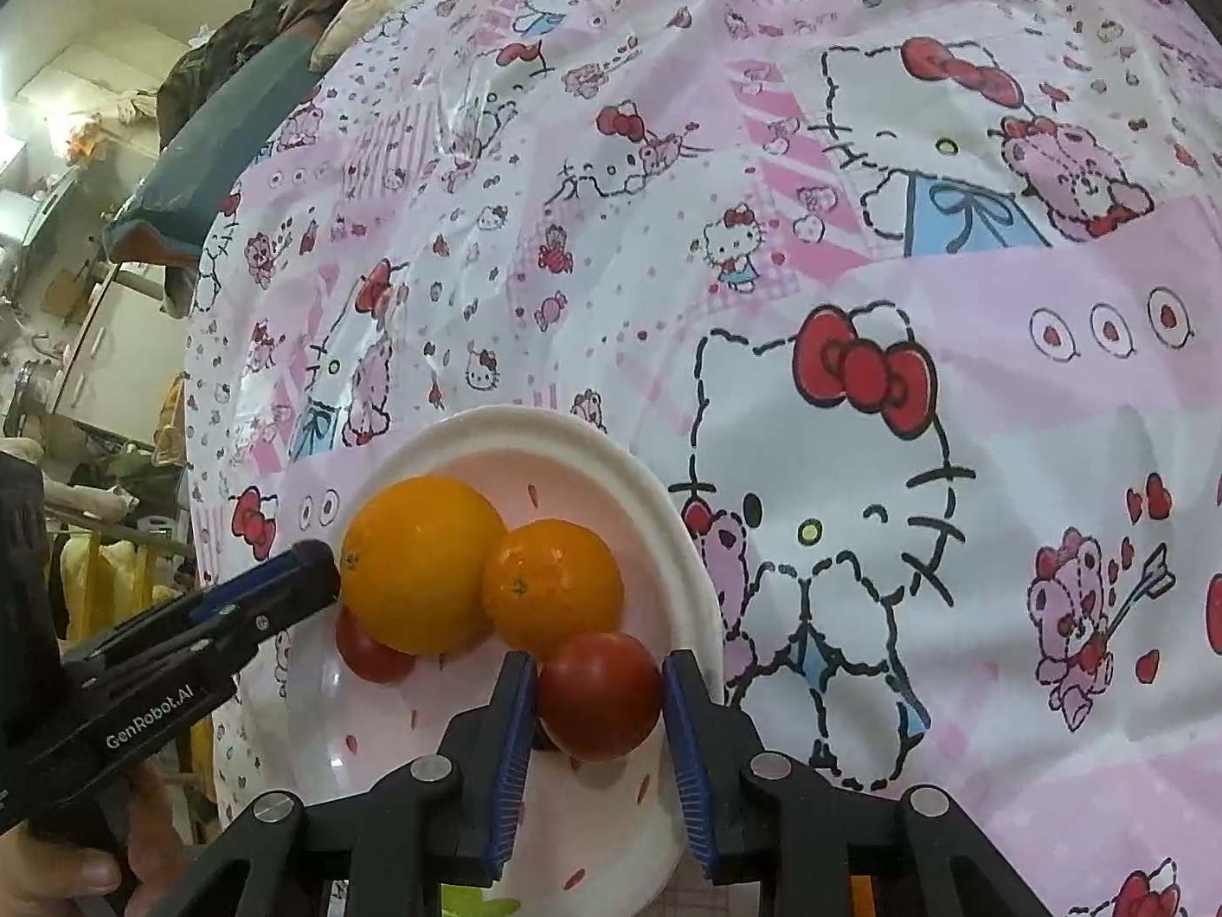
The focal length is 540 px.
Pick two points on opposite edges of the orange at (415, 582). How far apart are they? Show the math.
Actual size: about 6.1 cm
Edges: (403, 652), (434, 475)
Size in pixels = sqrt((434 - 403)^2 + (652 - 475)^2) = 180 px
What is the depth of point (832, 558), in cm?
12.6
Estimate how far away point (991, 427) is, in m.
0.104
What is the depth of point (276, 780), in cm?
23.6
